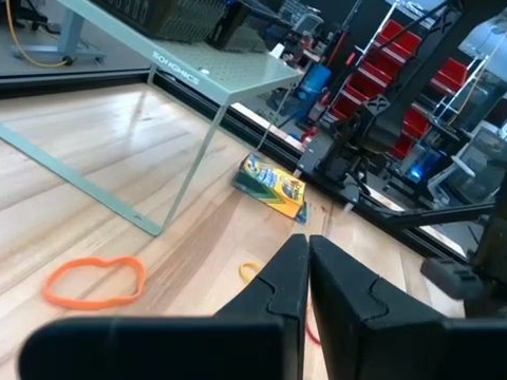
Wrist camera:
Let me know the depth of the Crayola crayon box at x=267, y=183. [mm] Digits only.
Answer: 473
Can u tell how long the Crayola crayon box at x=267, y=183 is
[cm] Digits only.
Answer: 10.5
